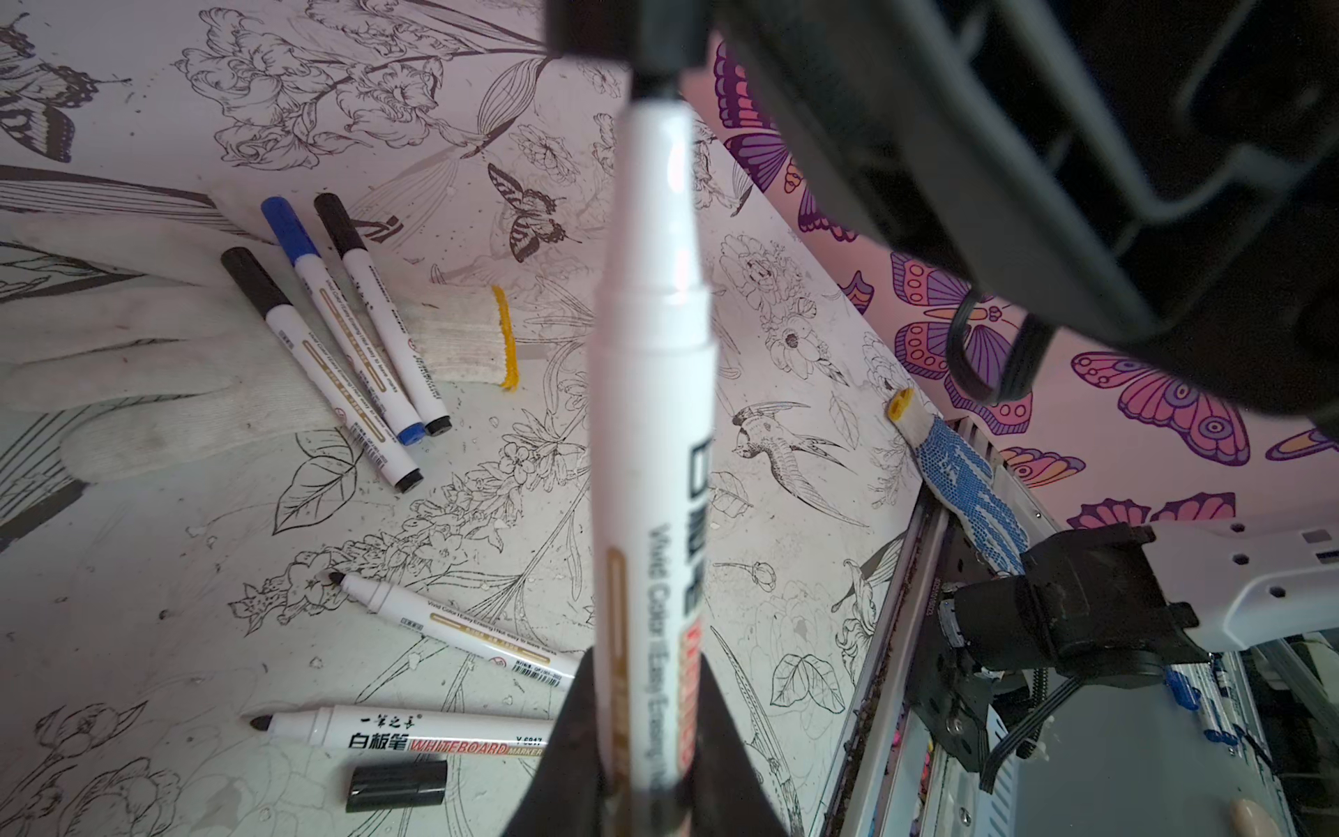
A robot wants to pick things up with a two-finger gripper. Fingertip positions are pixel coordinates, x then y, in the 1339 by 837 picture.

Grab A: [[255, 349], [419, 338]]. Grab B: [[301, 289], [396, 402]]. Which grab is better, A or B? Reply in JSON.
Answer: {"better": "A", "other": "too_narrow"}

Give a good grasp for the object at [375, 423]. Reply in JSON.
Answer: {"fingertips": [[263, 368], [419, 327]]}

